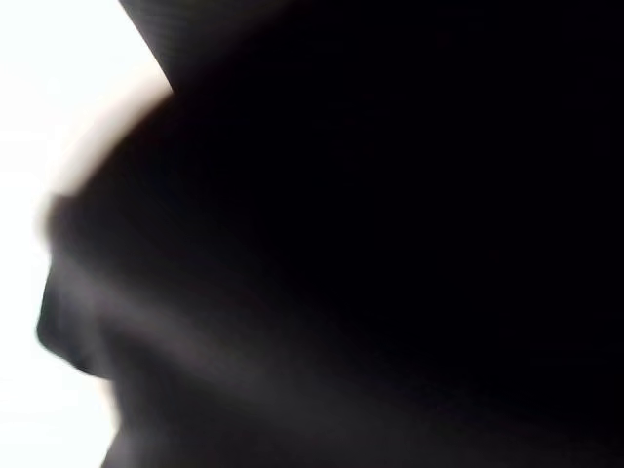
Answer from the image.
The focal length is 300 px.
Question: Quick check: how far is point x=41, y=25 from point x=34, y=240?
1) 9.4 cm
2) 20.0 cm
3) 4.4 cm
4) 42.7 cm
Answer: 1) 9.4 cm

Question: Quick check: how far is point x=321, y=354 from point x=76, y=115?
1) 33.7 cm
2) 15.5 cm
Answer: 2) 15.5 cm

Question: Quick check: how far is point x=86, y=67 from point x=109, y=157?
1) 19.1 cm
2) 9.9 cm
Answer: 2) 9.9 cm

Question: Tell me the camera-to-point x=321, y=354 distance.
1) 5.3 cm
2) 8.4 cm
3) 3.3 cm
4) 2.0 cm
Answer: 1) 5.3 cm

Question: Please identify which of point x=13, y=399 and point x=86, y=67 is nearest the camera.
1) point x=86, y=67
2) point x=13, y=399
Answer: 1) point x=86, y=67

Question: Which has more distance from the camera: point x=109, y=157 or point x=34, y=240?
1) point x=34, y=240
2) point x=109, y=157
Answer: 1) point x=34, y=240

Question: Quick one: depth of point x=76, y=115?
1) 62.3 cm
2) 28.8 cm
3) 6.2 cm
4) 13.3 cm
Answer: 4) 13.3 cm

